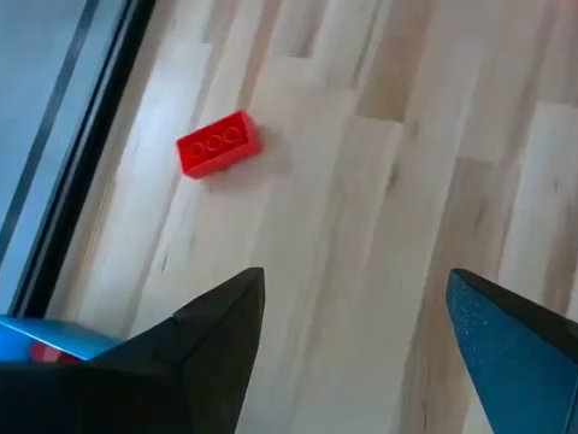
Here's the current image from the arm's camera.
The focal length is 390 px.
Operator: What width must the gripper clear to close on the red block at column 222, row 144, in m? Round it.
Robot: ~0.04 m
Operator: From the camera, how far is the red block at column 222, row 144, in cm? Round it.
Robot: ~32 cm
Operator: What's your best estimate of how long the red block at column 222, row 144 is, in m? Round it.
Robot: ~0.07 m
